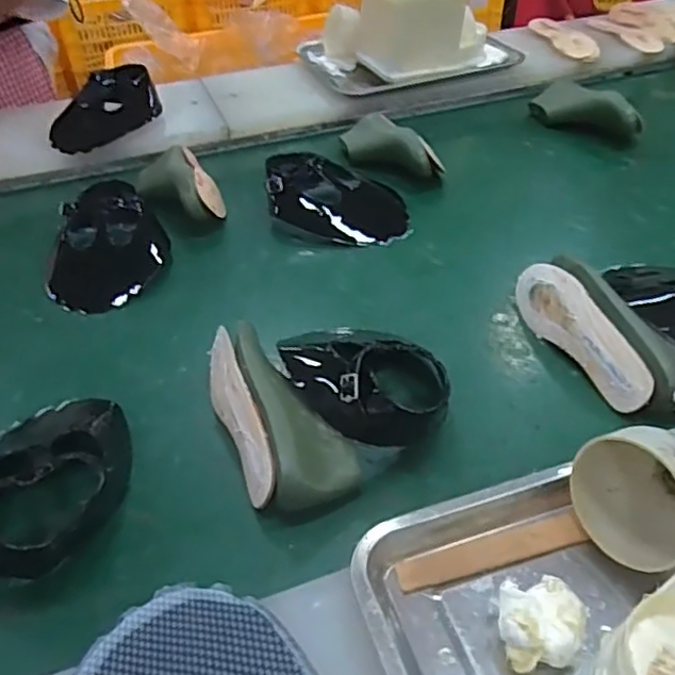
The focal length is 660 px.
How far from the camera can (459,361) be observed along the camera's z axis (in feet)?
2.393

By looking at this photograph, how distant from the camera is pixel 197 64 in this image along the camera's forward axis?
4.408 feet

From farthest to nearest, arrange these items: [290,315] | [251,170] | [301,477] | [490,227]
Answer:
[251,170], [490,227], [290,315], [301,477]

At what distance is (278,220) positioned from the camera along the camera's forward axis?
940 millimetres

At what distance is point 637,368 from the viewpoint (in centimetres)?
62.6

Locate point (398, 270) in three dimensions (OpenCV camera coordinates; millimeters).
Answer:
(81, -88, 865)

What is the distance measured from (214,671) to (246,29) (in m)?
1.261

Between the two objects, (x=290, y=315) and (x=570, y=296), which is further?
(x=290, y=315)

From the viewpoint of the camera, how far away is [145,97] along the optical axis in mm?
1109

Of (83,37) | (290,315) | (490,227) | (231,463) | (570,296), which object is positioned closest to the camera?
(231,463)

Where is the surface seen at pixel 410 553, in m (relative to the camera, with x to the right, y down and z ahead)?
(0.053, 0.156, 0.478)

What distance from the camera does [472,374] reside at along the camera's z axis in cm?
70.9

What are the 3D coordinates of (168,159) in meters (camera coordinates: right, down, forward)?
(-0.253, -0.268, 0.983)

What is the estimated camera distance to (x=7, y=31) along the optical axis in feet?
3.824

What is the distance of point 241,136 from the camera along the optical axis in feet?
3.823

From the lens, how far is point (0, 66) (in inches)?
46.56

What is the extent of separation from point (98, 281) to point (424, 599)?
1.910 ft

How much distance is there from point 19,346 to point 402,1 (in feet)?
2.694

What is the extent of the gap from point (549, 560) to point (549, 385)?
0.250 m

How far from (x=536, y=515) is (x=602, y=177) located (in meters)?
0.698

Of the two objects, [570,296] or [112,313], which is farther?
[112,313]

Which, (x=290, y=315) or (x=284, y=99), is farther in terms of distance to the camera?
(x=284, y=99)

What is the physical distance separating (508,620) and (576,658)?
0.150 feet
